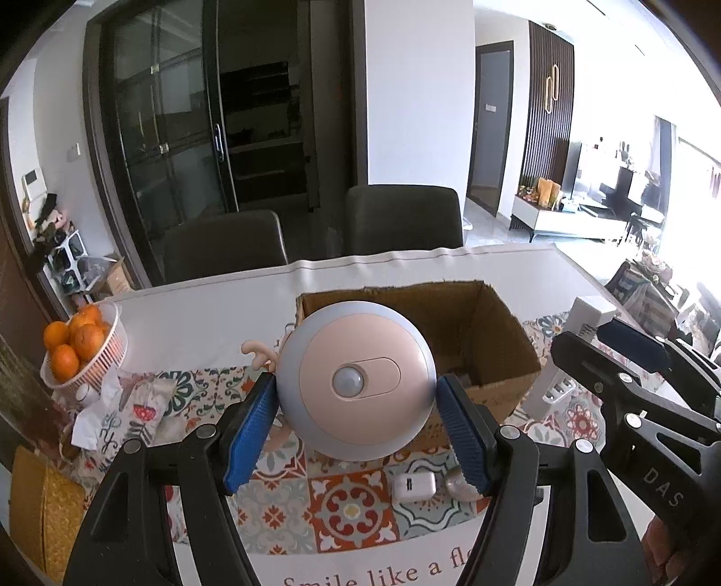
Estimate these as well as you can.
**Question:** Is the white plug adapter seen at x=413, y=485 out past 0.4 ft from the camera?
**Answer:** Yep

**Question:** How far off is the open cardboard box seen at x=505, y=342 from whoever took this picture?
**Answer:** Around 1.0 ft.

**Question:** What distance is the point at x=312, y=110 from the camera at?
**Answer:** The depth is 4.1 ft.

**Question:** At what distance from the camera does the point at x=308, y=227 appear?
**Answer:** 8.3 ft, roughly.

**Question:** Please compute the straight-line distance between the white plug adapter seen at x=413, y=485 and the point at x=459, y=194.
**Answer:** Looks like 5.3 ft.

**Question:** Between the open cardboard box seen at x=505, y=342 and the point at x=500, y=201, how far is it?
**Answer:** My estimate is 9.8 ft.

